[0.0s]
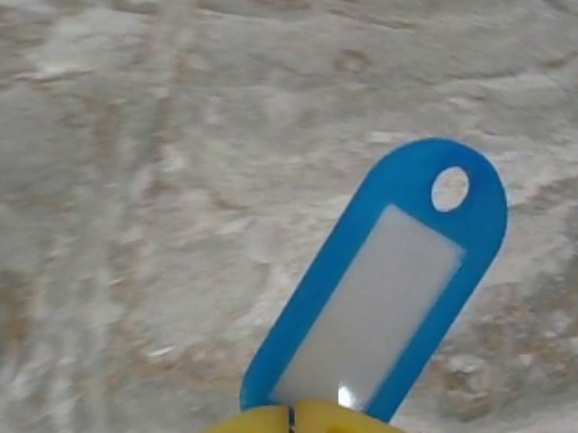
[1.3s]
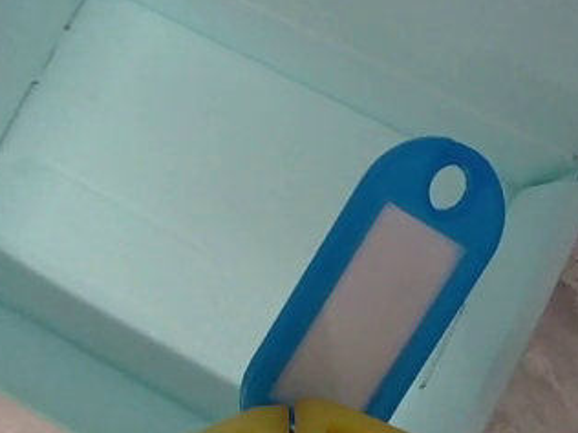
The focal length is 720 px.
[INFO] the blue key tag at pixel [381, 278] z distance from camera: 9 cm
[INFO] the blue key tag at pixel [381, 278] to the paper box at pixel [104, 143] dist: 14 cm
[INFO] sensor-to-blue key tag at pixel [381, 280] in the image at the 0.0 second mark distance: 10 cm
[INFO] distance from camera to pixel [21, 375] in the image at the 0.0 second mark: 29 cm
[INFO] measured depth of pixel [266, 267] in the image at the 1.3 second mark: 21 cm
